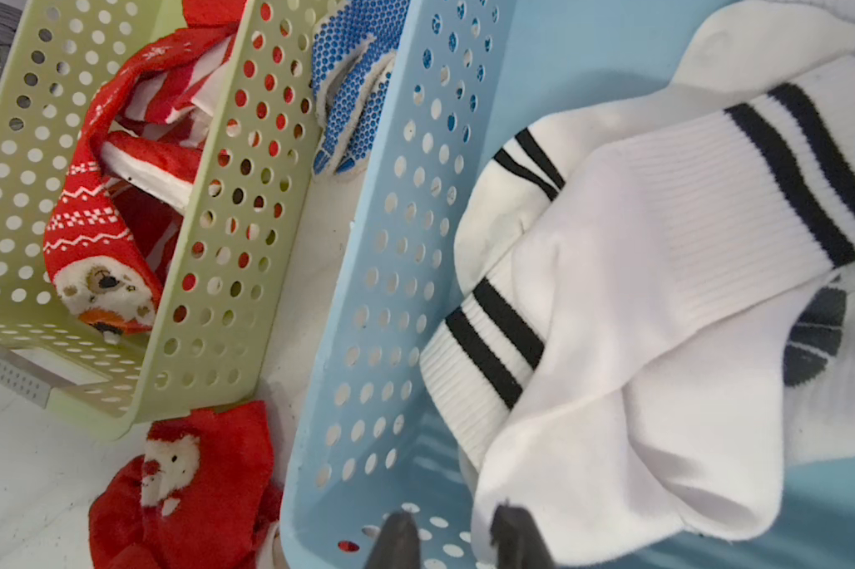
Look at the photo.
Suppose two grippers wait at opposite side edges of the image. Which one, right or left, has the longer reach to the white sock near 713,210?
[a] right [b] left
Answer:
b
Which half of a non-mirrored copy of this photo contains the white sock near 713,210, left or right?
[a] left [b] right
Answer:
b
